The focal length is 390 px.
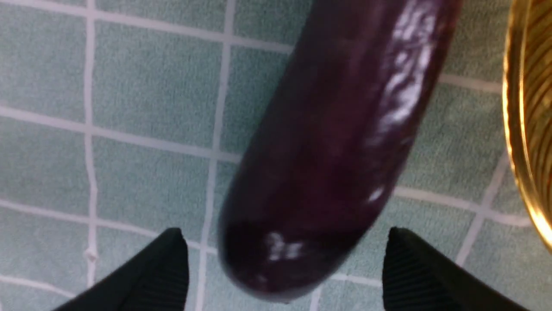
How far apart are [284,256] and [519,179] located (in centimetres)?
6.1

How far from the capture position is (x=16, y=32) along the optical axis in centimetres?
13.4

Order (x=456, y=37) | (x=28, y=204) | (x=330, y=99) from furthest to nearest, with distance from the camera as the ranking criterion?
(x=28, y=204) > (x=456, y=37) > (x=330, y=99)

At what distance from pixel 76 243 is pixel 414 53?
146mm

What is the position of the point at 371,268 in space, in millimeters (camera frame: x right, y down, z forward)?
(35, 41, 147)

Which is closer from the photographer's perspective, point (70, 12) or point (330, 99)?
point (330, 99)

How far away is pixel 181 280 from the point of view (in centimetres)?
11.1

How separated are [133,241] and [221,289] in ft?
0.13

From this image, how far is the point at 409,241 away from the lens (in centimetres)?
10.4

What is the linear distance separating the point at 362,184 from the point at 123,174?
92 mm

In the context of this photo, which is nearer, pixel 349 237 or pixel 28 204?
pixel 349 237

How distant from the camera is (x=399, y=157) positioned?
0.332 feet

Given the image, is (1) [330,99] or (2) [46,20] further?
(2) [46,20]

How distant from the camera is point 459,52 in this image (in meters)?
0.12

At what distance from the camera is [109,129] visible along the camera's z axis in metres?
0.14

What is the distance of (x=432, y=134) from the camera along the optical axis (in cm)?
12.7

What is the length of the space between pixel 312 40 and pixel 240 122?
45mm

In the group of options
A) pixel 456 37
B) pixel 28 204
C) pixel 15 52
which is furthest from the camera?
pixel 28 204

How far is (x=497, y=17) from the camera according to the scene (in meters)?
0.11

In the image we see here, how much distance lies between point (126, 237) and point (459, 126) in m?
0.13

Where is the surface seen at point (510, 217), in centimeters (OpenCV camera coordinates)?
(7.9, 1.9, 13.3)

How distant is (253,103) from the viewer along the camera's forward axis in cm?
13.1

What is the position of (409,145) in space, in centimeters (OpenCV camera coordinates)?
(3.4, -0.4, 10.2)
